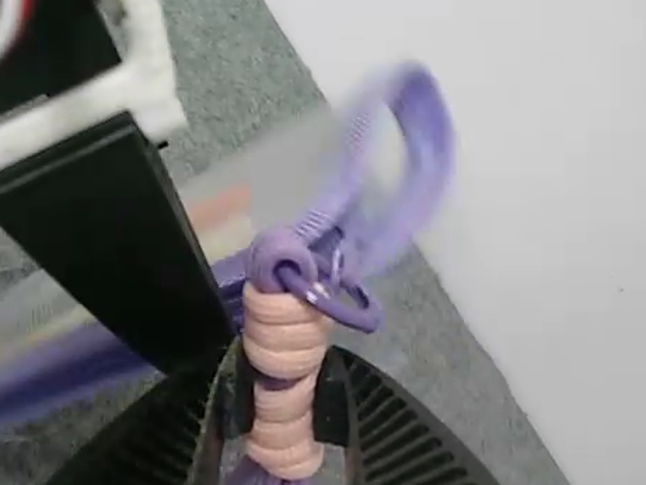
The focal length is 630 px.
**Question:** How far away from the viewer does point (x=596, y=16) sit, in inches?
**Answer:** 17.0 inches.

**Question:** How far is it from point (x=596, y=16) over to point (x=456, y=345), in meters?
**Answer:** 0.263 meters.

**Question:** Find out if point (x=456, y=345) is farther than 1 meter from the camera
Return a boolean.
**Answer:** False

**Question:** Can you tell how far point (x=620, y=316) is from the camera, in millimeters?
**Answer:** 487 millimeters.

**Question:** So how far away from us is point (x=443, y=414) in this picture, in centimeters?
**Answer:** 46.5 centimeters.

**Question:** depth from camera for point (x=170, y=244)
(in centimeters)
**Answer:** 11.8 centimeters.

